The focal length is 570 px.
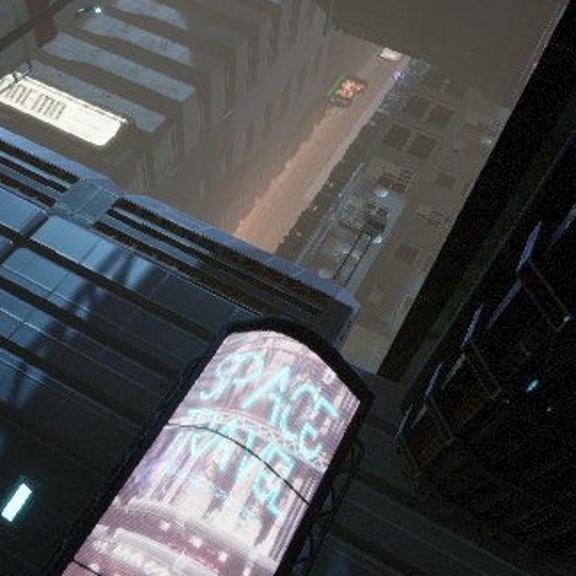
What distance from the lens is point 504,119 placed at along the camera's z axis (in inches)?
1403

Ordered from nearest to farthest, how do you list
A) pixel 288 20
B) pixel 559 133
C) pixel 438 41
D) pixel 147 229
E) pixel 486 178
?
pixel 559 133
pixel 486 178
pixel 147 229
pixel 438 41
pixel 288 20

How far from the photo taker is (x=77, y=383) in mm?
9053

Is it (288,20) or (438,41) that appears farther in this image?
(288,20)

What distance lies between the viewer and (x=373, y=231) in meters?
15.9

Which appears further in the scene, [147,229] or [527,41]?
[527,41]

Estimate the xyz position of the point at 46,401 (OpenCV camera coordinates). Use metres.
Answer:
(-3.85, 1.82, 8.74)

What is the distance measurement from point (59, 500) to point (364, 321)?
1901 cm

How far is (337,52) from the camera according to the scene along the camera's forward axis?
178ft

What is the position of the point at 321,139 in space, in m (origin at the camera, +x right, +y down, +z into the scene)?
(4.16, -18.86, 75.02)

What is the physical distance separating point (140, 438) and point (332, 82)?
52725 millimetres

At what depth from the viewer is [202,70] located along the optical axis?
33.8 m

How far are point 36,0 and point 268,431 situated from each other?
1948 cm

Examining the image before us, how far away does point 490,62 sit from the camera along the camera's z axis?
32.2m

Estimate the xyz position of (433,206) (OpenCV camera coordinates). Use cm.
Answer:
(756, -416, 3060)

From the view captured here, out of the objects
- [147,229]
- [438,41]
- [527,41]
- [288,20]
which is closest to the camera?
[147,229]

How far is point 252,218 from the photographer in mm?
64785

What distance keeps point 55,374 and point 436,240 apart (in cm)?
2328

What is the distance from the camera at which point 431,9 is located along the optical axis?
31708 millimetres

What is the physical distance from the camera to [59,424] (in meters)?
8.54

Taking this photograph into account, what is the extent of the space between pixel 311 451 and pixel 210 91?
29.7 m

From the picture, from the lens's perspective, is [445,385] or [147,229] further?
[147,229]

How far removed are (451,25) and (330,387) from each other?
28.3 metres
